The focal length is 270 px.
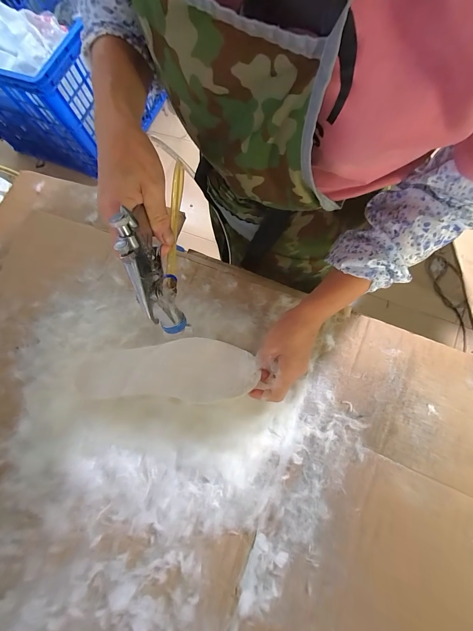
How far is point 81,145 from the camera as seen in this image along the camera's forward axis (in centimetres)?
118.1

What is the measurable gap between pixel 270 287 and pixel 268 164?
21.1 centimetres

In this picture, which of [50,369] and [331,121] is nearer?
[331,121]

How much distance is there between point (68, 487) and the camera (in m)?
0.35

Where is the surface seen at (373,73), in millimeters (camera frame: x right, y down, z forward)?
(76, -133, 148)

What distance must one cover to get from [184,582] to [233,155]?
18.47 inches

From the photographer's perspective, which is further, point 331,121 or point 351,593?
point 351,593

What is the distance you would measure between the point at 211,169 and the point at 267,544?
1.730 ft

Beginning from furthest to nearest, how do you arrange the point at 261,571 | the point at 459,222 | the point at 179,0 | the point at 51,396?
1. the point at 51,396
2. the point at 261,571
3. the point at 459,222
4. the point at 179,0

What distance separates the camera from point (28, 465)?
1.169 ft

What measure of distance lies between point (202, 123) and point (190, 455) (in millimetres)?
386

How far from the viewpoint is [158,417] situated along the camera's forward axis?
373 millimetres

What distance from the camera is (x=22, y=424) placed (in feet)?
1.26

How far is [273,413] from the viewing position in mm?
371

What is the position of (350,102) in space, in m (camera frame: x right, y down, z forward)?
(0.069, -0.129, 0.163)

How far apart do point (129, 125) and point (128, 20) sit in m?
0.10

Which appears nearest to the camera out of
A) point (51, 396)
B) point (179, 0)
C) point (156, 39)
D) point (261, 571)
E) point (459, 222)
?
point (179, 0)

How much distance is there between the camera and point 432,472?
375 millimetres

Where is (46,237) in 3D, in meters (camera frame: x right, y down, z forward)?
(-0.340, -0.139, 0.482)

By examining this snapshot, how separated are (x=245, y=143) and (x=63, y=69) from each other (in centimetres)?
123.2

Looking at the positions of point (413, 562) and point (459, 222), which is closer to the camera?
point (459, 222)

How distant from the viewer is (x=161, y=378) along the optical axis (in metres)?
0.38

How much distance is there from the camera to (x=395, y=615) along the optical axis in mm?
340
